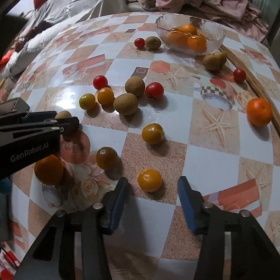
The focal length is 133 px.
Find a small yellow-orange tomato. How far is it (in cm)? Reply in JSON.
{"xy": [150, 180], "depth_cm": 11.1}
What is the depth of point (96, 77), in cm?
14.8
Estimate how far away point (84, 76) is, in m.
0.18
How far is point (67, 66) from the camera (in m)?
0.19
